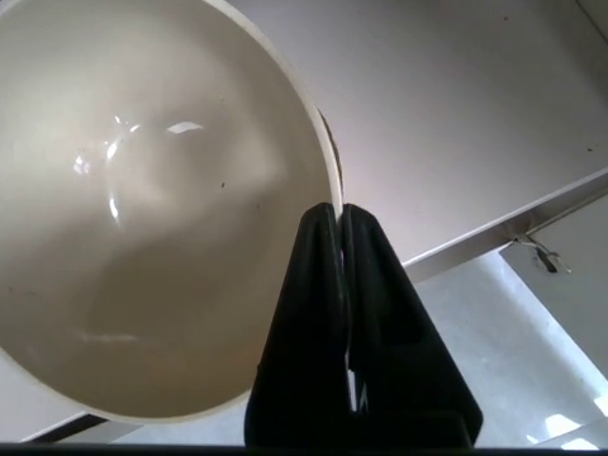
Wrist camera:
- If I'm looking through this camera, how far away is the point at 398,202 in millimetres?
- 209 millimetres
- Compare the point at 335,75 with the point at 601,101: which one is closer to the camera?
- the point at 601,101
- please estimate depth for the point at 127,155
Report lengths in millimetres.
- 181 millimetres
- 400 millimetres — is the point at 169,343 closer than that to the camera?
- yes
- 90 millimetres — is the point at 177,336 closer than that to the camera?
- no
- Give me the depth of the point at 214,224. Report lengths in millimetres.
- 180 millimetres
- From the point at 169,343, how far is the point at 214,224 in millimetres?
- 52 millimetres
